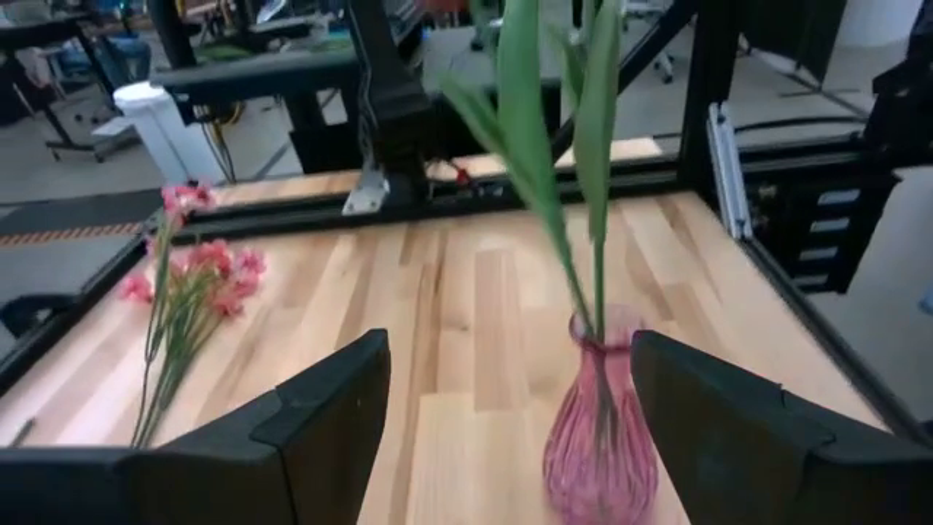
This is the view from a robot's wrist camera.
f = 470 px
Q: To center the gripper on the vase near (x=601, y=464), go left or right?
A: right
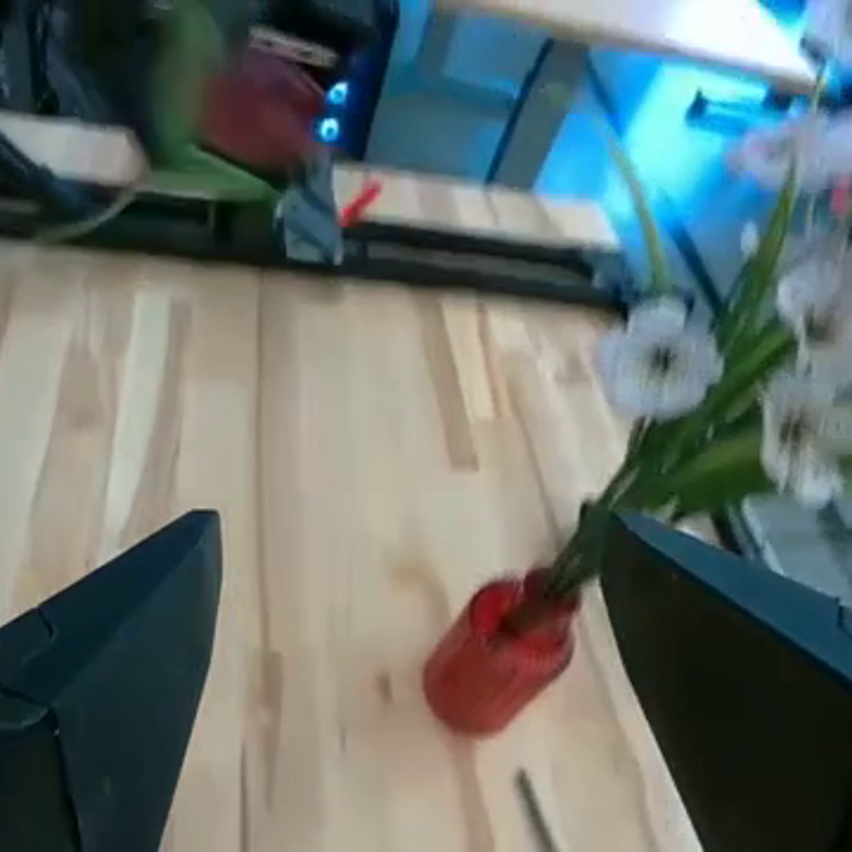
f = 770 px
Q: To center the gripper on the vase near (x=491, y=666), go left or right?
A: right
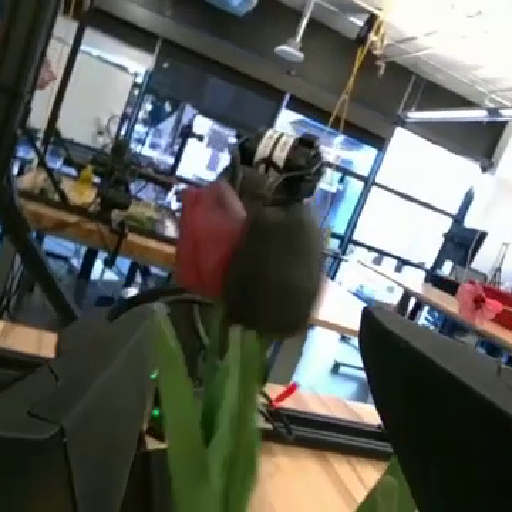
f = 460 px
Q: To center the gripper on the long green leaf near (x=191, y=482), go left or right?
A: left
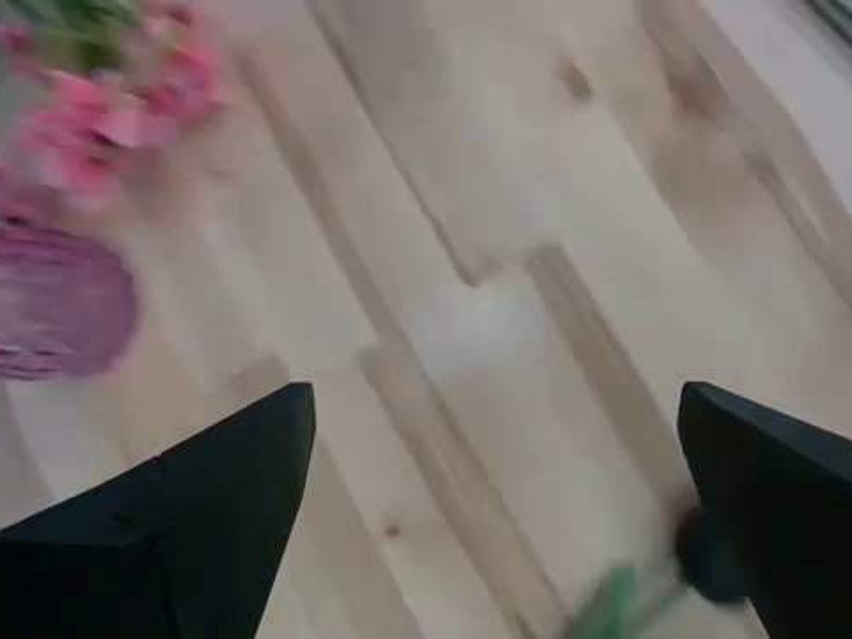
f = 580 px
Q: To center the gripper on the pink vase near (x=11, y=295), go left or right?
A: left
